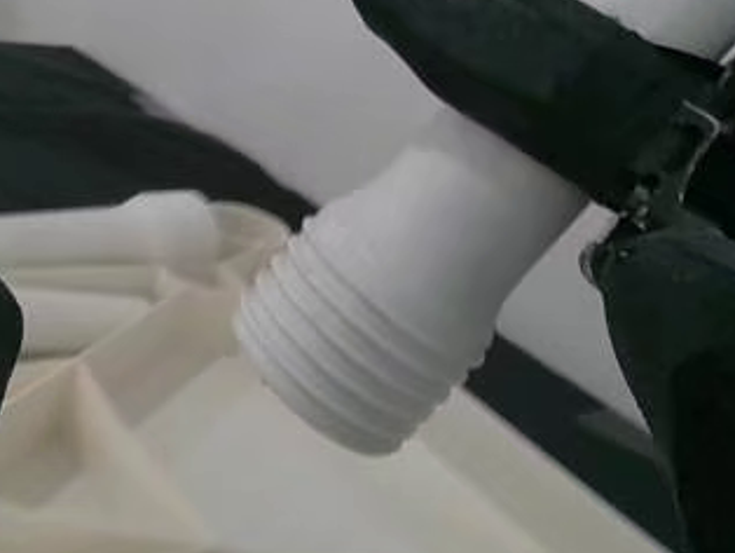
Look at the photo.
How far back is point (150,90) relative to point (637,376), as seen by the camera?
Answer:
78 cm
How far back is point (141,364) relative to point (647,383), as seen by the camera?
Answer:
29 cm
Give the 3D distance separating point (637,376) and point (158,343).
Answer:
32 cm
